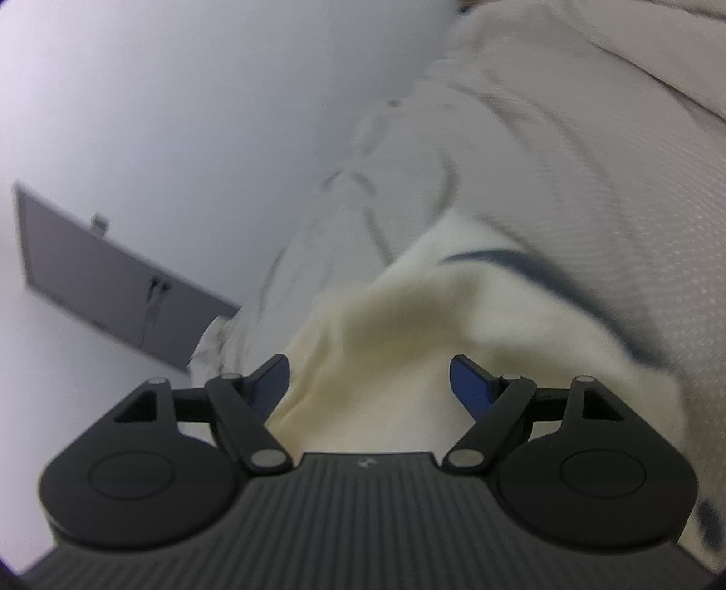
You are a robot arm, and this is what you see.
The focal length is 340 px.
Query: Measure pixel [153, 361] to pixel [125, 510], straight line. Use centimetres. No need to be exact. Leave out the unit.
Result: 253
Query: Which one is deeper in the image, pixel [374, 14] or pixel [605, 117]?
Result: pixel [374, 14]
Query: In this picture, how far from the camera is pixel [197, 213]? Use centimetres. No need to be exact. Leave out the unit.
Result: 121
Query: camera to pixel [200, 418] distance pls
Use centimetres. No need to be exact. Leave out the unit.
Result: 8
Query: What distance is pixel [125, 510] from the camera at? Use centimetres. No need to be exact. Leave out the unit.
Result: 4
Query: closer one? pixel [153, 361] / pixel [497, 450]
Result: pixel [497, 450]
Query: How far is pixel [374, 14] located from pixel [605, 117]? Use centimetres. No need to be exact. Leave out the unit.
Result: 86
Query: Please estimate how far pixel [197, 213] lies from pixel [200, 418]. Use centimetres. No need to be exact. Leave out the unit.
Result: 135
